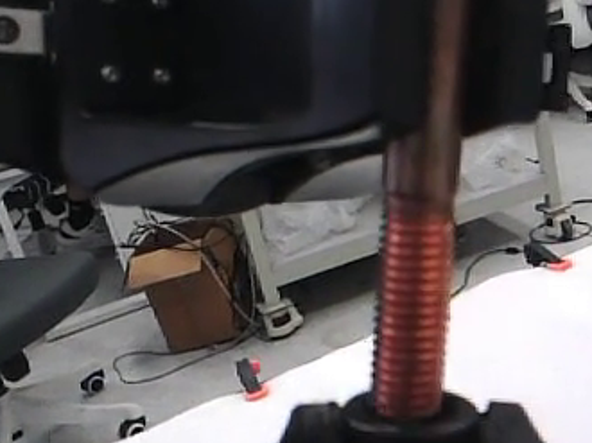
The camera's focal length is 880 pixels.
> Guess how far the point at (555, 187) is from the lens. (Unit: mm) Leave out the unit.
2918
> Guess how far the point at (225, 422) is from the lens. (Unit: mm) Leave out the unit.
692
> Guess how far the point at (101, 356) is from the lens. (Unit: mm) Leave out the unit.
2875
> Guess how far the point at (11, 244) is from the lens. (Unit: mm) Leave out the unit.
3016
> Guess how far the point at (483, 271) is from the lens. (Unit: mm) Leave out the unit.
2776
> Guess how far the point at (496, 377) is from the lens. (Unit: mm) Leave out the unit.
642
